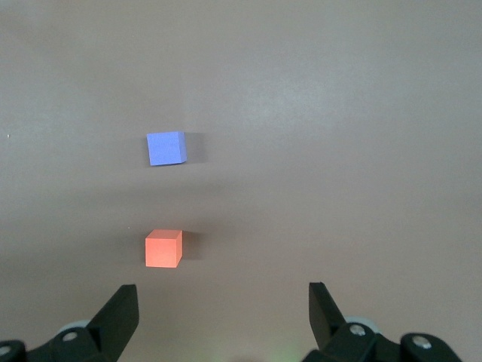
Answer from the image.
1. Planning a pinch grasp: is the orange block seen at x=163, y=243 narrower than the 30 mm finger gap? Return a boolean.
false
